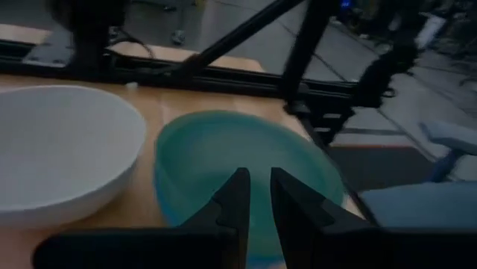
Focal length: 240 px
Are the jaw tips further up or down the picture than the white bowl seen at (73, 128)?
The jaw tips are further down in the picture.
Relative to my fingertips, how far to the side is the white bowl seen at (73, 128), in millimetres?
Roughly 195 mm left for the white bowl seen at (73, 128).
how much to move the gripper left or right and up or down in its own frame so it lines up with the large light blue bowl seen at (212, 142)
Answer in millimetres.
Aligning the claw with the large light blue bowl seen at (212, 142) in the gripper's own frame takes 43 mm left and 47 mm down.
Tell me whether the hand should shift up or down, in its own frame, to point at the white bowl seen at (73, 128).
To aim directly at the white bowl seen at (73, 128), the end effector must shift, in its own frame, down.
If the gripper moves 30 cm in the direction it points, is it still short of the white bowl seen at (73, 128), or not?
no
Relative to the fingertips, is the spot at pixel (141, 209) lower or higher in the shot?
The spot at pixel (141, 209) is lower in the shot.
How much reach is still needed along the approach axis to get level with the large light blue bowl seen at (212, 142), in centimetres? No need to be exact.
Roughly 17 cm.
